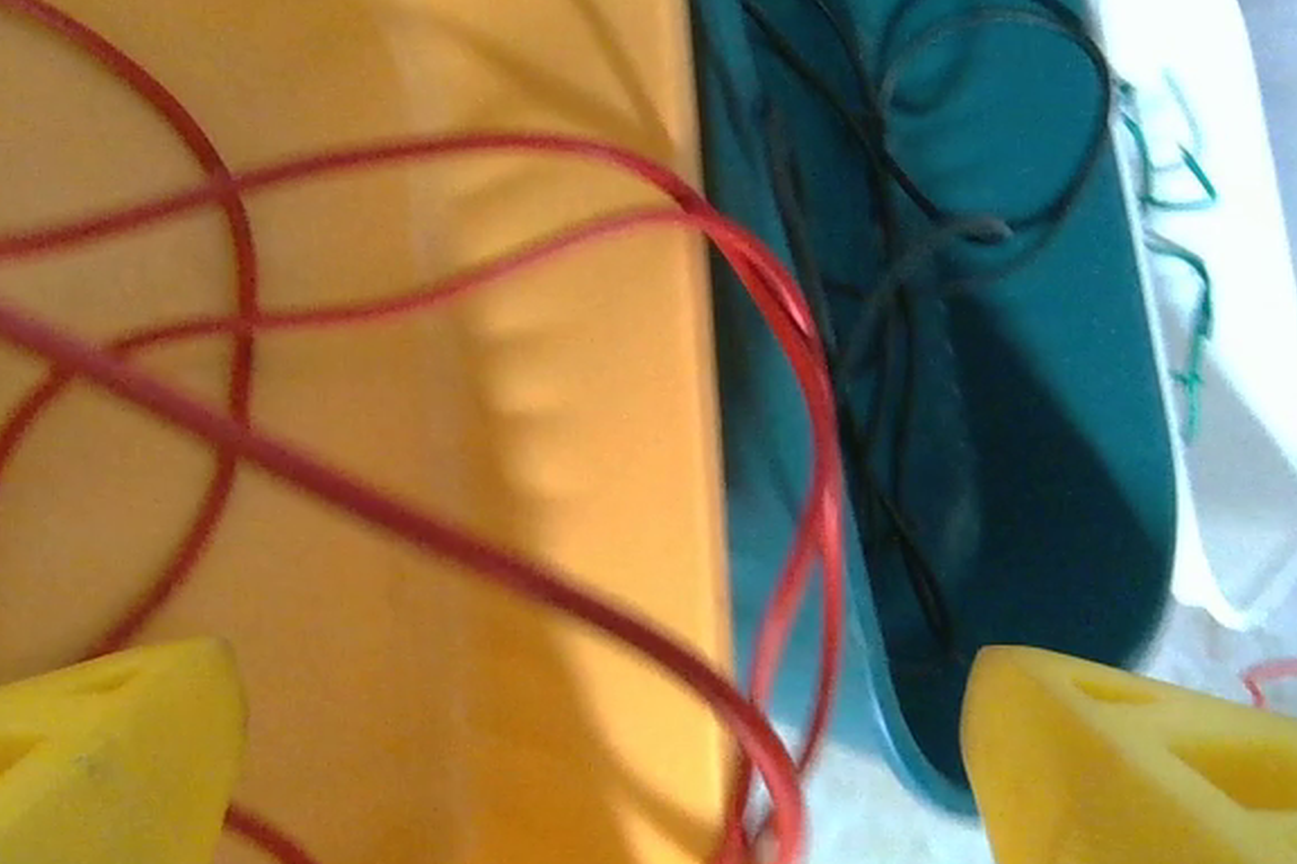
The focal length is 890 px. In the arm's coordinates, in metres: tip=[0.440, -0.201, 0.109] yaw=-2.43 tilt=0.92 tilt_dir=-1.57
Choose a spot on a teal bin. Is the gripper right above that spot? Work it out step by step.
Teal bin: pixel (1029, 468)
Going straight down, the gripper lands at: (288, 623)
Error right in the picture ≈ 0.229 m
Error up in the picture ≈ 0.039 m
Picture right, in the arm's axes = (cos(yaw), sin(yaw)) = (cos(-2.43), sin(-2.43)) = (-0.757, -0.653)
Picture up, in the arm's axes = (-sin(yaw), cos(yaw)) = (0.653, -0.757)
Move = error right · picture right + error up · picture up = 0.229 · (-0.757, -0.653) + 0.039 · (0.653, -0.757) = (-0.148, -0.179) m
Target = tip + move = (0.440, -0.201) + (-0.148, -0.179) = (0.292, -0.380) m
Length of the move = √((-0.148)² + (-0.179)²) = 0.232 m
Lined up (within 0.02 m)? 0.232 ≥ 0.02, so no
